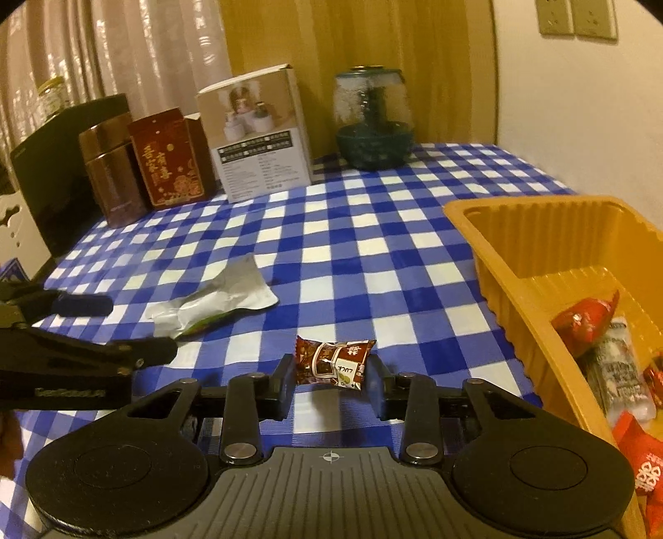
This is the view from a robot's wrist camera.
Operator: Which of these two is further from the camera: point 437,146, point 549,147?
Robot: point 437,146
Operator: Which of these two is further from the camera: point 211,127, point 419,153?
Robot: point 419,153
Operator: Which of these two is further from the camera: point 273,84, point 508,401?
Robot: point 273,84
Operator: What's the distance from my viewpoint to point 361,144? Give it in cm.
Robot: around 43.0 centimeters
